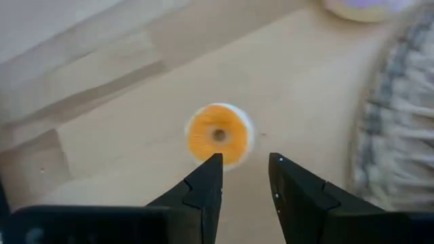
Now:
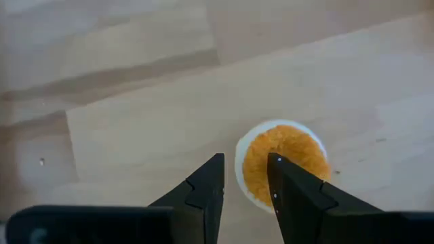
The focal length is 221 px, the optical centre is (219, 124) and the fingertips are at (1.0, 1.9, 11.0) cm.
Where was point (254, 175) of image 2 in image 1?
[201, 152]
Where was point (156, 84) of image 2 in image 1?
[121, 95]
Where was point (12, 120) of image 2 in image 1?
[13, 143]
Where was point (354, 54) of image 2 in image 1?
[266, 44]
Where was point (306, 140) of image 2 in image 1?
[231, 114]
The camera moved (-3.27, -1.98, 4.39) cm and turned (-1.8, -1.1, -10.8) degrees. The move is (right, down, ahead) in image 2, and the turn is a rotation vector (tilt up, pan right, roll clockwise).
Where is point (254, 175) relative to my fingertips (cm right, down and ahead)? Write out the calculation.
Same point in image 1: (201, 152)
Lens distortion: small
Corrected for the turn = (201, 152) rotated by (1.8, 1.1, 10.8) degrees = (201, 142)
Disparity in x = 201 - 254 = -53 px
Pixels from centre = 201 - 219 = -18 px
Depth = (focal length × move right - pixels from centre × move ahead) / disparity = (221 × (-3.27) - (-18) × 4.39) / (-53) = (-722.67 - (-79.02)) / (-53) = -643.65 / (-53) = 12.1 cm
Right of the camera = (x - centre x) × depth / focal length = (254 - 219) × 12.1 / 221 = 1.9 cm
Down from the camera = (y - centre y) × depth / focal length = (175 - 124) × 12.1 / 221 = 2.8 cm
From the fingertips = (right, down, depth) - fingertips = (1.9, 2.8, 12.1) - (1.0, 1.9, 11.0) = (0.9, 0.9, 1.1) cm
Between the fingers? maybe
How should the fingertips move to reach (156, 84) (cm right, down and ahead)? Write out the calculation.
Same point in image 1: (121, 95)
Lens distortion: small
Corrected for the turn = (121, 95) rotated by (1.8, 1.1, 10.8) degrees = (133, 71)
Disparity in x = 133 - 156 = -23 px
Pixels from centre = 133 - 219 = -86 px
Depth = (focal length × move right - pixels from centre × move ahead) / disparity = (221 × (-3.27) - (-86) × 4.39) / (-23) = (-722.67 - (-377.54)) / (-23) = -345.13 / (-23) = 15.0 cm
Right of the camera = (x - centre x) × depth / focal length = (156 - 219) × 15.0 / 221 = -4.3 cm
Down from the camera = (y - centre y) × depth / focal length = (84 - 124) × 15.0 / 221 = -2.7 cm
From the fingertips = (right, down, depth) - fingertips = (-4.3, -2.7, 15.0) - (1.0, 1.9, 11.0) = (-5.3, -4.6, 4.0) cm
Between the fingers? no
